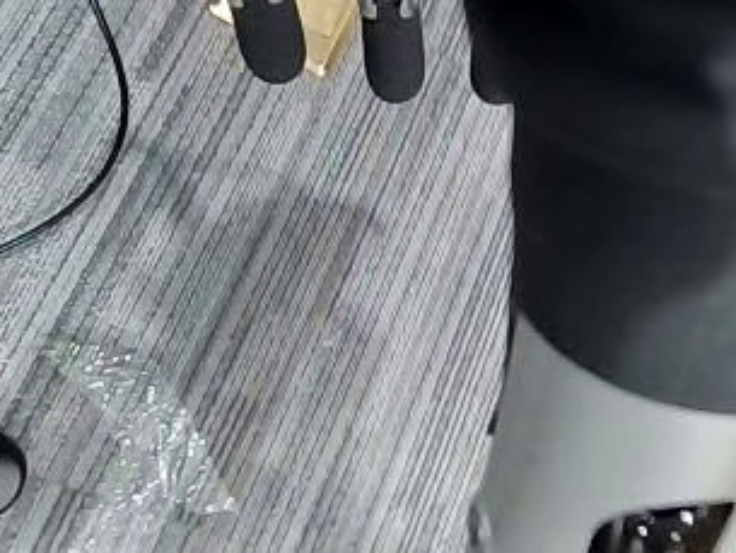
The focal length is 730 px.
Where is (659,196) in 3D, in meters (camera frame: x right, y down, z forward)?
(0.028, -0.008, 0.066)

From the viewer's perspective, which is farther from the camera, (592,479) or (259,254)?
(259,254)

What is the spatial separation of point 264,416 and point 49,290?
0.197 meters

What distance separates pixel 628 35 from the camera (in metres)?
0.059

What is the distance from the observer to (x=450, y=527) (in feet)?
2.220

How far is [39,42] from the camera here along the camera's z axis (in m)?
0.670

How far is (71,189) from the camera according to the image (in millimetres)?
655

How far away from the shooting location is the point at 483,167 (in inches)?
28.76

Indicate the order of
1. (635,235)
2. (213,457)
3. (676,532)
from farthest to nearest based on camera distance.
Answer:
(213,457) → (676,532) → (635,235)

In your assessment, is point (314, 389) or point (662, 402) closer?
point (662, 402)

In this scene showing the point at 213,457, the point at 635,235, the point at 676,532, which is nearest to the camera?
the point at 635,235

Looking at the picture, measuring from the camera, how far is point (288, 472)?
0.655 meters

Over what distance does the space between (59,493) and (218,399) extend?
133mm

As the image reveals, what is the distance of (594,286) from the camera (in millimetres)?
77

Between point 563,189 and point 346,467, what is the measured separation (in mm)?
620

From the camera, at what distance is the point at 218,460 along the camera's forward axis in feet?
2.110

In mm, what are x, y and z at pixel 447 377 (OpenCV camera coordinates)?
(78, 96, 697)

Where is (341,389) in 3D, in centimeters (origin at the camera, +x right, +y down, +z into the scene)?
(-2.2, 10.2, 67.2)

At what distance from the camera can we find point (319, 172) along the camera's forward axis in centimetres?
68.8

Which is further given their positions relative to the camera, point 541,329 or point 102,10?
point 102,10

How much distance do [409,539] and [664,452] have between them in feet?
2.048

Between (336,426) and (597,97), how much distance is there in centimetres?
62.5

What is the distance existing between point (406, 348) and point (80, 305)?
10.82 inches
